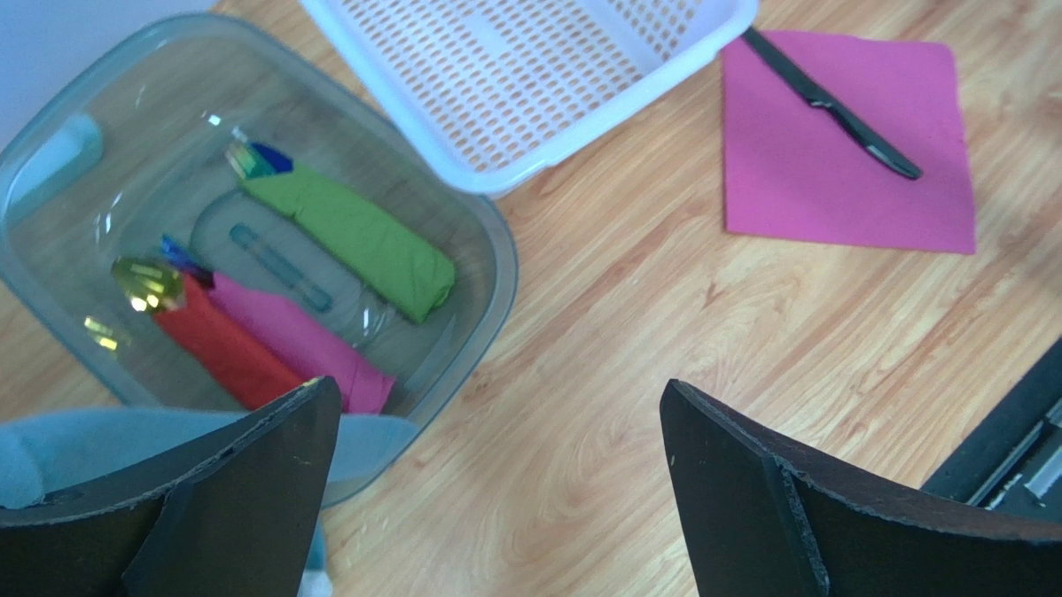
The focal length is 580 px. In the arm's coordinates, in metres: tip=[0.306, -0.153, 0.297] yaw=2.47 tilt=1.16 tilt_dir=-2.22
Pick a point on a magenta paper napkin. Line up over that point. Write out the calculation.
Magenta paper napkin: pixel (811, 191)
Spot straight below the gripper: (518, 459)
Gap right in the picture ≈ 0.241 m
Gap up in the picture ≈ 0.217 m
Picture right, in the arm's axes = (cos(yaw), sin(yaw)) = (cos(2.47), sin(2.47)) = (-0.783, 0.622)
Picture up, in the arm's axes = (-sin(yaw), cos(yaw)) = (-0.622, -0.783)
Move = gap right × picture right + gap up × picture up = 0.241 × (-0.783, 0.622) + 0.217 × (-0.622, -0.783) = (-0.324, -0.020) m
New position = tip + move = (0.306, -0.153) + (-0.324, -0.020) = (-0.018, -0.173) m
Length of the move = √((-0.324)² + (-0.020)²) = 0.325 m
Lined up before the move (within 0.02 m)? 0.325 ≥ 0.02, so no
